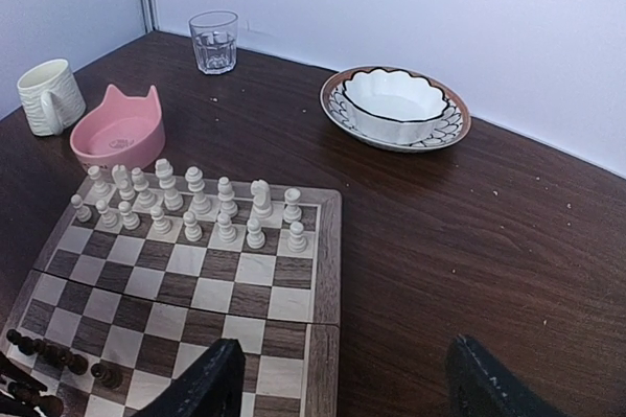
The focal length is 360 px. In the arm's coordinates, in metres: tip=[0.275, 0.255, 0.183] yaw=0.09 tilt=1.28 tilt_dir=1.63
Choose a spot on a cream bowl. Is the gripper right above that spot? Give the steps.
Cream bowl: pixel (393, 103)
Spot straight below the gripper: below the image
Gap right in the image ≈ 0.087 m
Gap up in the image ≈ 0.407 m
Image right, in the arm's axes = (cos(yaw), sin(yaw)) = (cos(0.09), sin(0.09)) = (0.996, 0.090)
Image up, in the arm's axes = (-sin(yaw), cos(yaw)) = (-0.090, 0.996)
Move = gap right × image right + gap up × image up = 0.087 × (0.996, 0.090) + 0.407 × (-0.090, 0.996) = (0.050, 0.413) m
New position = tip + move = (0.275, 0.255) + (0.050, 0.413) = (0.325, 0.668) m
Distance to move = √(0.050² + 0.413²) = 0.416 m
Lined up (within 0.02 m)? 0.416 ≥ 0.02, so no
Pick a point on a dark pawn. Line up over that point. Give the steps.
Dark pawn: pixel (110, 375)
Spot straight below the gripper: below the image
Gap right in the image ≈ -0.156 m
Gap up in the image ≈ 0.011 m
Image right, in the arm's axes = (cos(yaw), sin(yaw)) = (cos(0.09), sin(0.09)) = (0.996, 0.090)
Image up, in the arm's axes = (-sin(yaw), cos(yaw)) = (-0.090, 0.996)
Move = gap right × image right + gap up × image up = -0.156 × (0.996, 0.090) + 0.011 × (-0.090, 0.996) = (-0.156, -0.003) m
New position = tip + move = (0.275, 0.255) + (-0.156, -0.003) = (0.119, 0.252) m
Distance to move = √((-0.156)² + (-0.003)²) = 0.156 m
Lined up already (within 0.02 m)? 0.156 ≥ 0.02, so no
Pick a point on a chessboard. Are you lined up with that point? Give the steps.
Chessboard: pixel (138, 301)
Spot straight below the gripper: below the image
Gap right in the image ≈ -0.155 m
Gap up in the image ≈ 0.079 m
Image right, in the arm's axes = (cos(yaw), sin(yaw)) = (cos(0.09), sin(0.09)) = (0.996, 0.090)
Image up, in the arm's axes = (-sin(yaw), cos(yaw)) = (-0.090, 0.996)
Move = gap right × image right + gap up × image up = -0.155 × (0.996, 0.090) + 0.079 × (-0.090, 0.996) = (-0.161, 0.065) m
New position = tip + move = (0.275, 0.255) + (-0.161, 0.065) = (0.114, 0.320) m
Distance to move = √((-0.161)² + 0.065²) = 0.174 m
Lined up (within 0.02 m)? 0.174 ≥ 0.02, so no
